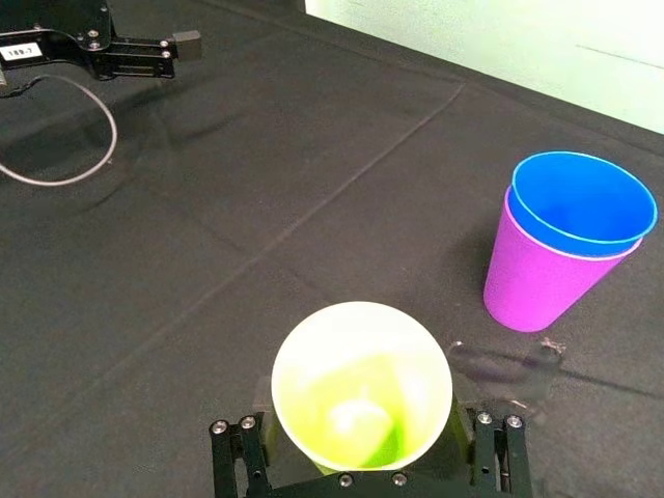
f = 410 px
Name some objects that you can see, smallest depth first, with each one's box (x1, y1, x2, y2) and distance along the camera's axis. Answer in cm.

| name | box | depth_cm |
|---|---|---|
| purple cup | [483, 189, 642, 333] | 20.8 |
| blue cup | [508, 151, 658, 257] | 22.3 |

